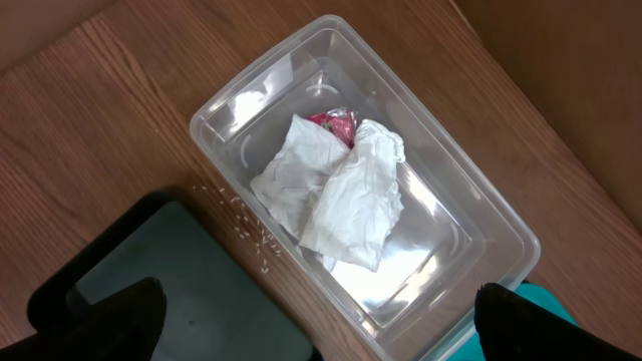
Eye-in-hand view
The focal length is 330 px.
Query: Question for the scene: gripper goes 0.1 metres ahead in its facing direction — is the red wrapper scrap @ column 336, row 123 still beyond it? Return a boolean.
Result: true
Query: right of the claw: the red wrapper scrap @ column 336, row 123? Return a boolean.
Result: true
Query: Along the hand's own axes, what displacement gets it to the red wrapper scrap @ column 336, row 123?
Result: right 0.016 metres, then down 0.037 metres, then forward 0.307 metres
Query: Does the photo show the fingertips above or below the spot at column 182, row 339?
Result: above
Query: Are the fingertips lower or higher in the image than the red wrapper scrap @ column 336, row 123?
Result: lower
